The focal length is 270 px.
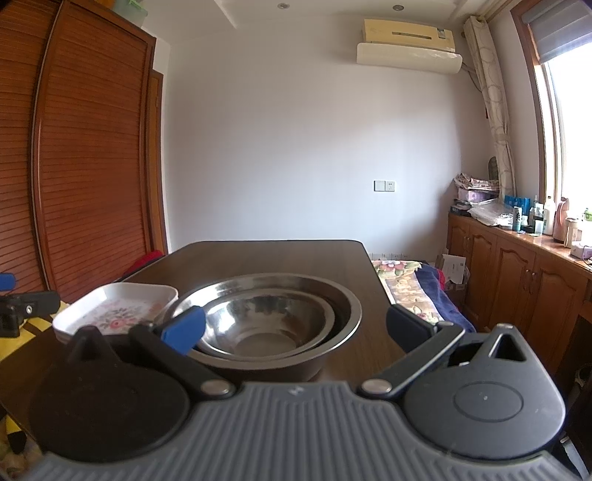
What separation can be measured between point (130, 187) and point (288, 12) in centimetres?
188.7

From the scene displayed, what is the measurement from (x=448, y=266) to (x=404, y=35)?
1815 mm

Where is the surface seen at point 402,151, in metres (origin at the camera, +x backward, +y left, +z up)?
(-1.939, -0.803, 0.708)

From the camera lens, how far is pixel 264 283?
29.0 cm

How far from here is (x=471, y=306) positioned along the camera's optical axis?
1.56 m

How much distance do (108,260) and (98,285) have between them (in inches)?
4.88

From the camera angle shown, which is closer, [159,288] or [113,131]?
[159,288]

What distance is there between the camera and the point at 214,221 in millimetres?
2252

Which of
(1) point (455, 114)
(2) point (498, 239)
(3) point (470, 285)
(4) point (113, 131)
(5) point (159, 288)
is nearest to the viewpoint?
(5) point (159, 288)

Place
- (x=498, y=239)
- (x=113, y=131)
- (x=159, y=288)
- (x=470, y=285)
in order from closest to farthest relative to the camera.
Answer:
(x=159, y=288) < (x=113, y=131) < (x=498, y=239) < (x=470, y=285)

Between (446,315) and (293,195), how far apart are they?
1.49m

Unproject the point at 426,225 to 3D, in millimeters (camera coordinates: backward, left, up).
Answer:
(-2041, -1024, 139)

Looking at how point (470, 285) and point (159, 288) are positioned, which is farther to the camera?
point (470, 285)

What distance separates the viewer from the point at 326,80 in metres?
1.88

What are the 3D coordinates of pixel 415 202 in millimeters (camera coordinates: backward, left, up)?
(-2015, -916, 320)

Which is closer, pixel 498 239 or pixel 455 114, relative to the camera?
pixel 498 239

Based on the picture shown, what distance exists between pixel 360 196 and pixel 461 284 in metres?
1.01

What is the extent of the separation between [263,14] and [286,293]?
2.45 meters

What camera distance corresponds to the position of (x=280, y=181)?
6.925 feet

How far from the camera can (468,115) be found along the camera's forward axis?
1769 mm

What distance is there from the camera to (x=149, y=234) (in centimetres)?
130.5

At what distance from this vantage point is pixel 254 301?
273mm

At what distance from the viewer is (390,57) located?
5.375ft
